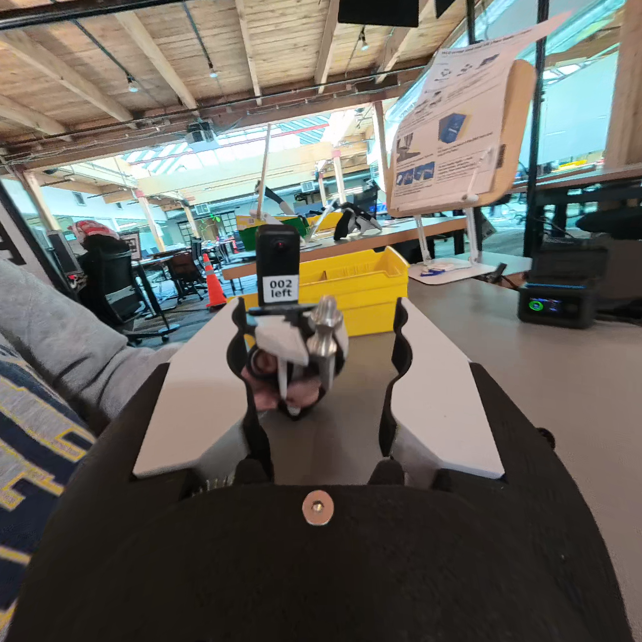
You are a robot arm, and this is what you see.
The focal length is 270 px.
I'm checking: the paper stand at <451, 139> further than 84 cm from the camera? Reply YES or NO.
NO

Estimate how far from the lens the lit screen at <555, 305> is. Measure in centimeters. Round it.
about 34 cm

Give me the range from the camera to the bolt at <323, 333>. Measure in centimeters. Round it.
about 15 cm

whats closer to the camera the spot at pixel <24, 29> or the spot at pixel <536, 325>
the spot at pixel <536, 325>

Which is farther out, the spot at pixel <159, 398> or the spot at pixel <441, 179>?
the spot at pixel <441, 179>

